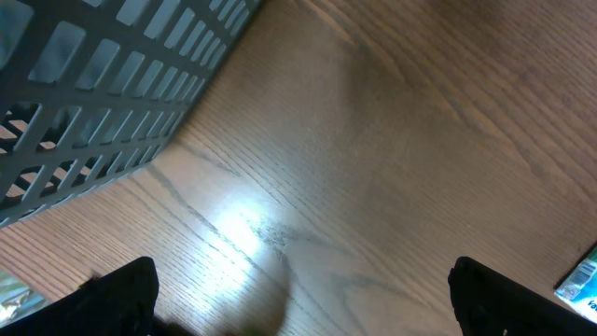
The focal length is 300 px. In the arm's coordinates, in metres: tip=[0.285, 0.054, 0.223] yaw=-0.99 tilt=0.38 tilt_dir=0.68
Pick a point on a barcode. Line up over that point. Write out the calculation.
Barcode: at (579, 280)
Where the gripper would land: (308, 182)
Gap right in the picture ≈ 0.276 m
Gap up in the picture ≈ -0.091 m
Picture right, in the arm's axes = (cos(yaw), sin(yaw)) = (cos(-0.99), sin(-0.99)) = (0.549, -0.836)
Picture up, in the arm's axes = (-sin(yaw), cos(yaw)) = (0.836, 0.549)
Move = gap right × picture right + gap up × picture up = 0.276 × (0.549, -0.836) + (-0.091) × (0.836, 0.549) = (0.075, -0.281) m
Goal = tip + move = (0.285, 0.054) + (0.075, -0.281) = (0.360, -0.227) m
Length of the move = √(0.075² + (-0.281)²) = 0.291 m
Lined up before moving (within 0.02 m)? 0.291 ≥ 0.02, so no
